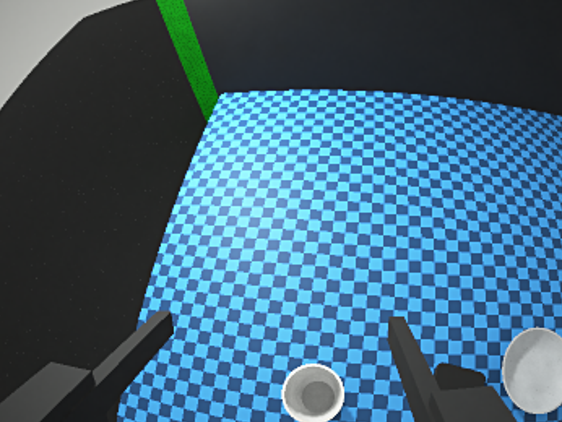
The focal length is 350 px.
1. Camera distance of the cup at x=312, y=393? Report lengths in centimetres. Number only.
41.8
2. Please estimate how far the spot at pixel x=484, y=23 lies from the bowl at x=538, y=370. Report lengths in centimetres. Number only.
61.1
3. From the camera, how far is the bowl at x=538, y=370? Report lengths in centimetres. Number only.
36.2
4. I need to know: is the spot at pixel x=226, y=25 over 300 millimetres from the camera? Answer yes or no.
Yes.
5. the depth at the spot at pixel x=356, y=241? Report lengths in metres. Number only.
0.537
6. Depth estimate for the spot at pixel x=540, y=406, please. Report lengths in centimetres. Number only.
32.7
